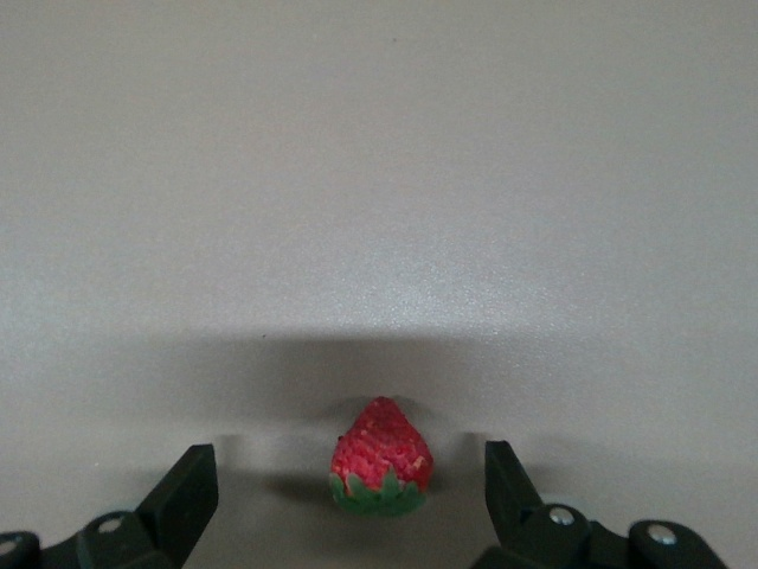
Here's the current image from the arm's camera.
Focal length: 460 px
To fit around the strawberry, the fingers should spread 1.2 inches.
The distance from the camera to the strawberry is 5.4 inches.
